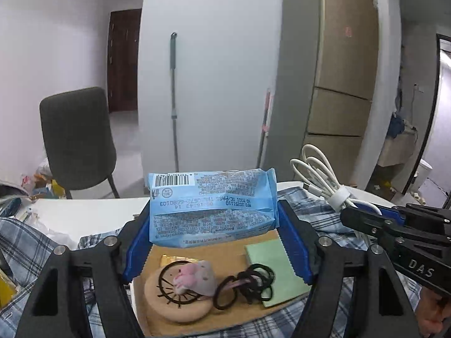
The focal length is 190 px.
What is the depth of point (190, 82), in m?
1.21
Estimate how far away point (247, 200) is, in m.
0.11
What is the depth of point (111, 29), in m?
2.86
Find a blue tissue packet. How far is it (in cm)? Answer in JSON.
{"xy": [196, 209], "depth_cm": 9.6}
